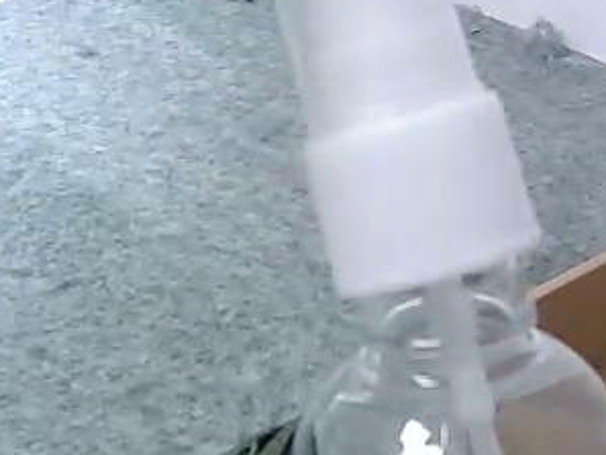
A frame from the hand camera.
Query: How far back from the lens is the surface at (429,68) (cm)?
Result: 9.5 centimeters
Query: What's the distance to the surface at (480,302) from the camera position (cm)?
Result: 9.9 centimeters
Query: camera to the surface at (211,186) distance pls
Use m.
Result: 0.395 meters
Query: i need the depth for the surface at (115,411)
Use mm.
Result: 302 millimeters
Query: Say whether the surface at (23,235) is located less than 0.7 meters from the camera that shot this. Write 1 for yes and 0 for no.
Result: 1
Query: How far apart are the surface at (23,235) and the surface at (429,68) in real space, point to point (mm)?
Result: 304 millimeters
